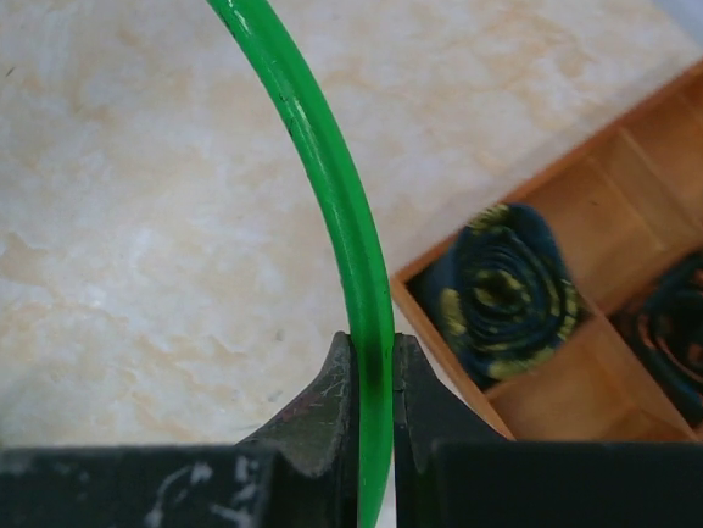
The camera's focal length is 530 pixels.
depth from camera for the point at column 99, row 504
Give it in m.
0.033 meters.
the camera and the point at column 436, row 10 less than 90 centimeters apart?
Yep.
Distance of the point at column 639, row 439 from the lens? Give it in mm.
317 millimeters.
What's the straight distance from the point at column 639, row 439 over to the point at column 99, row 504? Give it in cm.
36.0 centimeters.
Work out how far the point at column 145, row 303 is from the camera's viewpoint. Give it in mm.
355 millimeters.
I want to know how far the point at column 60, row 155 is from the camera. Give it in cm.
37.5 centimeters.
